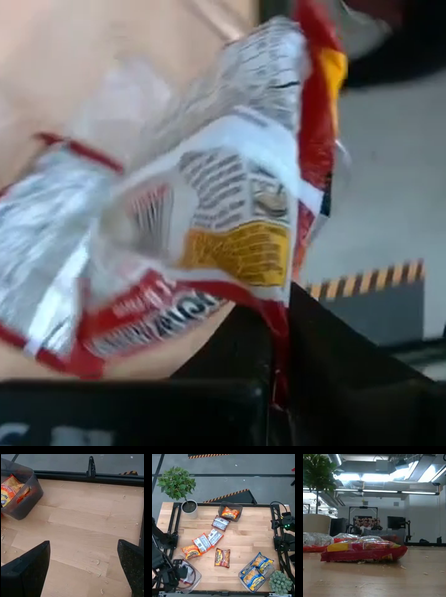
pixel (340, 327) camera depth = 8 centimetres
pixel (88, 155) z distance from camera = 26 centimetres
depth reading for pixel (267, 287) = 9 centimetres
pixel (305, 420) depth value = 7 centimetres
